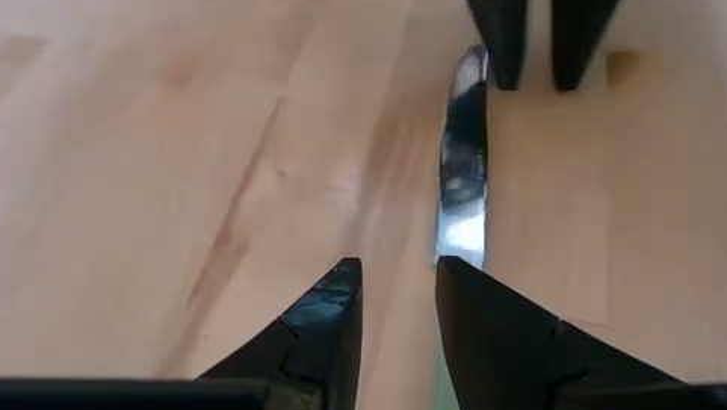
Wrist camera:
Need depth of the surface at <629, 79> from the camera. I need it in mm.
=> 213
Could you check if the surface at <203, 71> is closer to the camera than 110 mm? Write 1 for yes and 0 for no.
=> 0
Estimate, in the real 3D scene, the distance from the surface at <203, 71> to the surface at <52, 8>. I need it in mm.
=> 119
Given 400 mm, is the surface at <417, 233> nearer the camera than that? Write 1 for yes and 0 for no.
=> 1
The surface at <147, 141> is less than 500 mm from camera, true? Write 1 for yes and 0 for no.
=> 1
